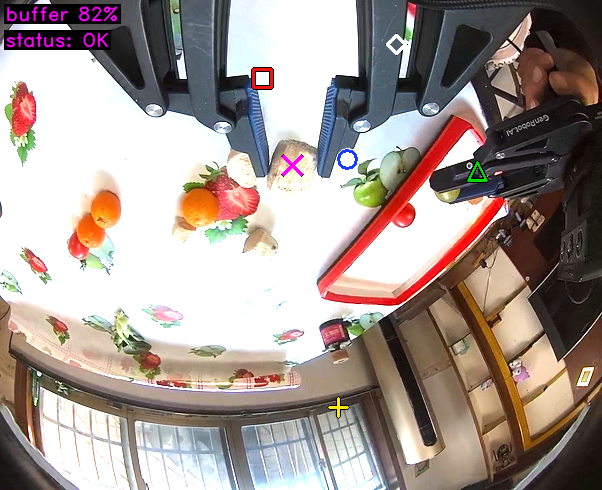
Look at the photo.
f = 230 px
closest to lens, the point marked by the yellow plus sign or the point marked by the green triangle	The point marked by the green triangle.
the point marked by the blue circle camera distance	8.4 in.
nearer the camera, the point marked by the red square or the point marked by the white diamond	The point marked by the white diamond.
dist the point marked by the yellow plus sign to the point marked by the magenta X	83.6 in.
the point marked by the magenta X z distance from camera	4.5 in.
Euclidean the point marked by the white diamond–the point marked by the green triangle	5.2 in.
